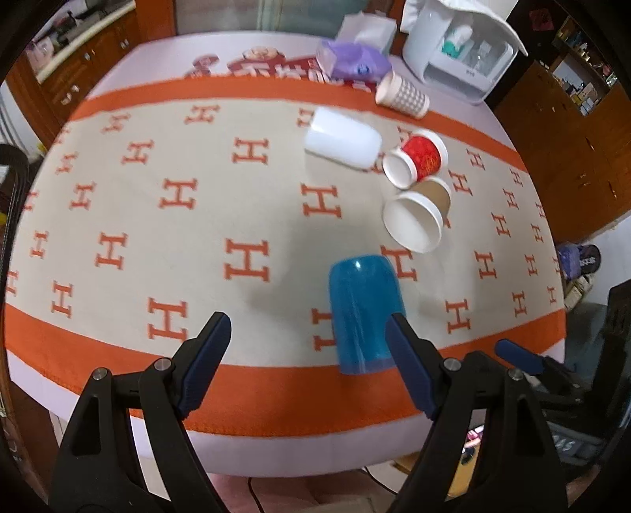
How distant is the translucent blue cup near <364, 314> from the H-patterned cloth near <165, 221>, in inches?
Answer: The segment joining the H-patterned cloth near <165, 221> and the translucent blue cup near <364, 314> has a length of 9.6 in.
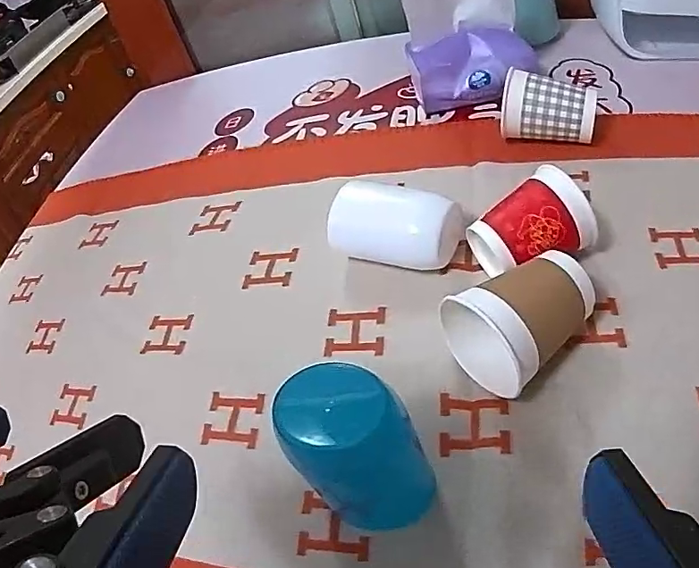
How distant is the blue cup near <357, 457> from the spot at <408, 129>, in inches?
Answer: The segment joining the spot at <408, 129> and the blue cup near <357, 457> has a length of 17.3 in.
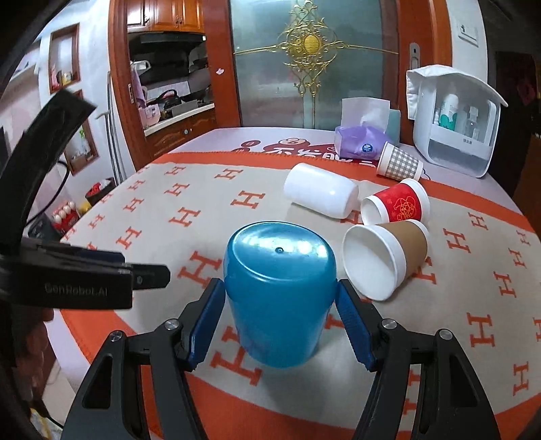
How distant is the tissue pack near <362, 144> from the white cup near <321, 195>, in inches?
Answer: The segment joining the white cup near <321, 195> and the tissue pack near <362, 144> has a length of 10.6 in.
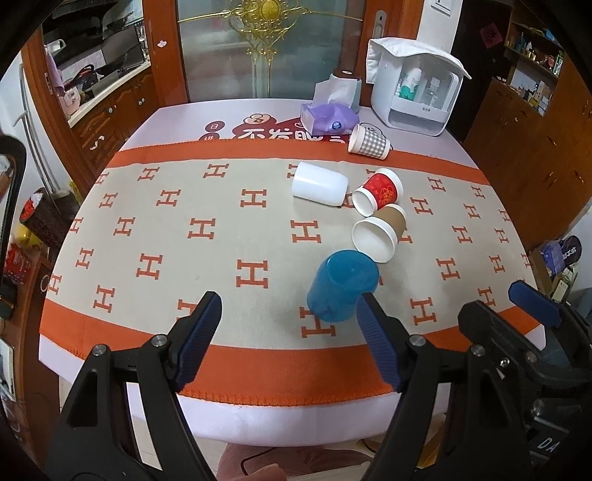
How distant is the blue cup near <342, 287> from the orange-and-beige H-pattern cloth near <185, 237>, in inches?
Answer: The segment joining the orange-and-beige H-pattern cloth near <185, 237> and the blue cup near <342, 287> has a length of 11.0 in.
